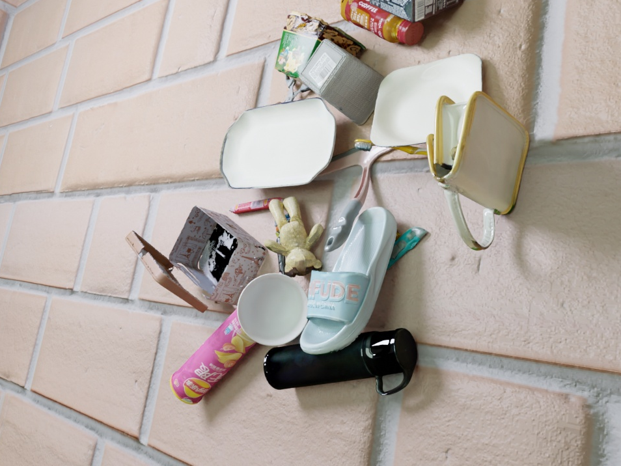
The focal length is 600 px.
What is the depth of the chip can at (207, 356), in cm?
106.9
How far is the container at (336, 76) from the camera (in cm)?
99.3
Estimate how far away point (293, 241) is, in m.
0.991
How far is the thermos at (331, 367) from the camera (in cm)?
88.5
